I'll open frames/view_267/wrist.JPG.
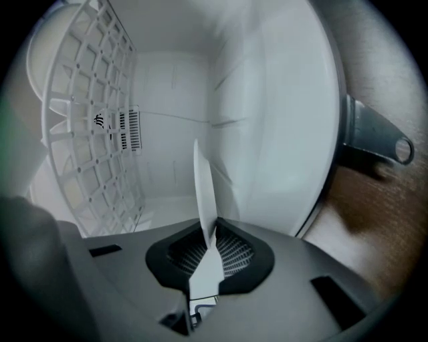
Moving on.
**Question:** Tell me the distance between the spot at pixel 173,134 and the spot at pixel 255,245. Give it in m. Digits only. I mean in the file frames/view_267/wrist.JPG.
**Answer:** 0.218

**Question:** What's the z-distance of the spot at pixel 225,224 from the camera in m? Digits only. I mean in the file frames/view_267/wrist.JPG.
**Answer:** 0.088

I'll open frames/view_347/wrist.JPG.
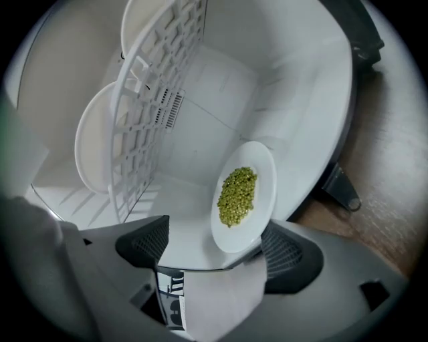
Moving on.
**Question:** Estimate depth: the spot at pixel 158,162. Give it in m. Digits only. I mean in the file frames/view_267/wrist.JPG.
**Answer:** 0.206

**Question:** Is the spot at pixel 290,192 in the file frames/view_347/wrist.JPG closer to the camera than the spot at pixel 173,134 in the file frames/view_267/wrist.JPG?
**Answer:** yes

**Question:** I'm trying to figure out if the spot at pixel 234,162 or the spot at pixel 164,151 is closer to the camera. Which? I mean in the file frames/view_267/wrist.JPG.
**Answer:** spot at pixel 234,162

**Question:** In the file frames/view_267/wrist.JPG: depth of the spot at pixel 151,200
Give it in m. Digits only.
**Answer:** 0.227

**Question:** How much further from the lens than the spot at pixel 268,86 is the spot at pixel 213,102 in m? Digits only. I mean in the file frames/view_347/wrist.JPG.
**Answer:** 0.055

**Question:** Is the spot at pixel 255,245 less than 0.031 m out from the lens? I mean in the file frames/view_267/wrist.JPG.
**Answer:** no

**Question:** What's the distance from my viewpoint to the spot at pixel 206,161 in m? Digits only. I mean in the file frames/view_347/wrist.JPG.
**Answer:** 0.266

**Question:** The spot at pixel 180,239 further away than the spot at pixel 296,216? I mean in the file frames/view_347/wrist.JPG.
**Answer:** yes

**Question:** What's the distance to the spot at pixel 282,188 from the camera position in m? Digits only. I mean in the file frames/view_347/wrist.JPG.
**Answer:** 0.095

